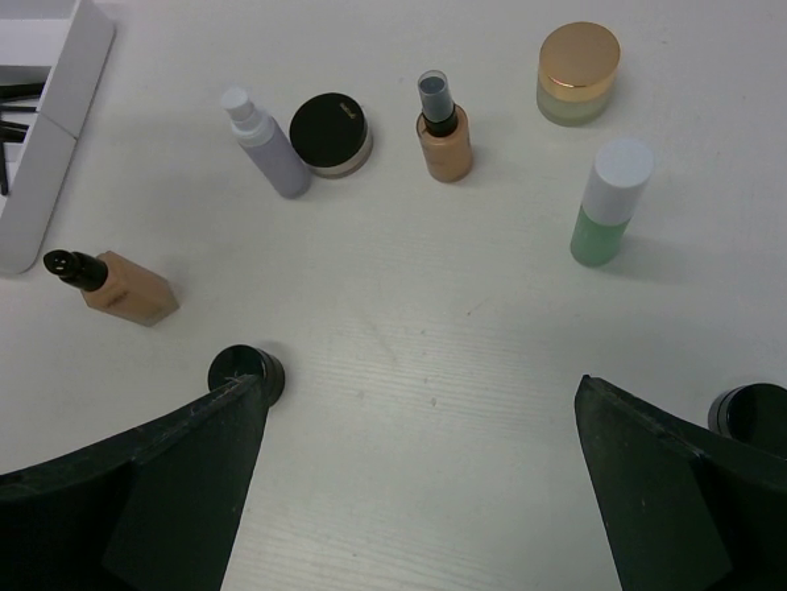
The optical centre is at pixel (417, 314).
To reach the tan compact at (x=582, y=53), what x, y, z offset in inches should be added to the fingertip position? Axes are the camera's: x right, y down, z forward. (4.5, -8.0, 8.3)
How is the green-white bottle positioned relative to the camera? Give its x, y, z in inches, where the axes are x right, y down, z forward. (4.1, -2.9, 10.2)
